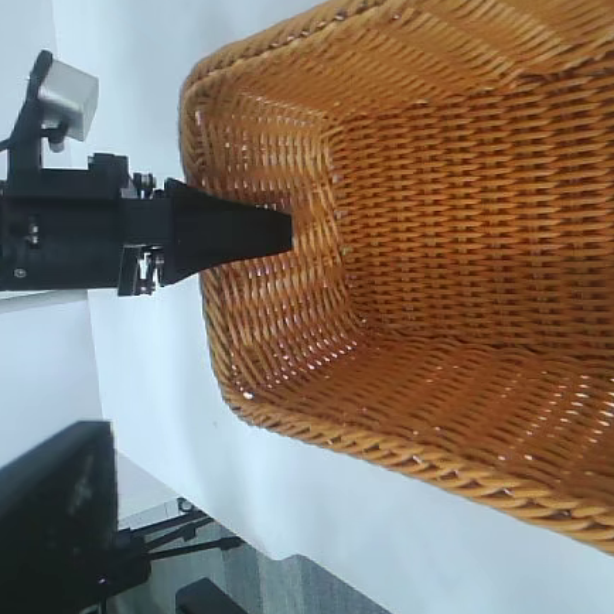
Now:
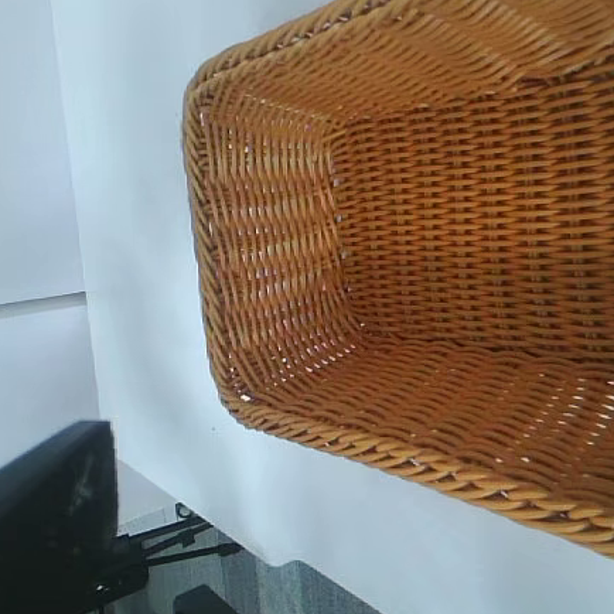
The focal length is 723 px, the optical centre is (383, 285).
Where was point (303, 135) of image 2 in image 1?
[300, 132]
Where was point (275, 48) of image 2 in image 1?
[270, 47]
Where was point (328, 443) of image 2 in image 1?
[331, 440]
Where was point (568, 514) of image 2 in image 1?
[570, 512]
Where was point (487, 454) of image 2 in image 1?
[489, 452]
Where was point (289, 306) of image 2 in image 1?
[290, 303]
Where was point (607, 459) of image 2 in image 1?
[611, 457]
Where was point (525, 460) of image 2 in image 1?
[528, 458]
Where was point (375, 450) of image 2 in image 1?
[378, 448]
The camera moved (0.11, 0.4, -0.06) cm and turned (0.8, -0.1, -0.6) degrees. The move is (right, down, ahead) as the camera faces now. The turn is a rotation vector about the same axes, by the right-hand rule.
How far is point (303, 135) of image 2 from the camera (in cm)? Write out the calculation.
Match in image 1: (300, 132)
Lens distortion: small
With the camera's turn undone = (300, 132) rotated by (-0.8, 0.1, 0.6) degrees = (303, 142)
Disparity in y = 142 - 135 = 7 px, too small to triangulate
Estimated depth ≈ 41.1 cm
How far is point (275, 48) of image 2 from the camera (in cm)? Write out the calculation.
Match in image 1: (270, 47)
Lens distortion: small
With the camera's turn undone = (270, 47) rotated by (-0.8, 0.1, 0.6) degrees = (274, 57)
Disparity in y = 57 - 48 = 9 px, too small to triangulate
Estimated depth ≈ 31.7 cm
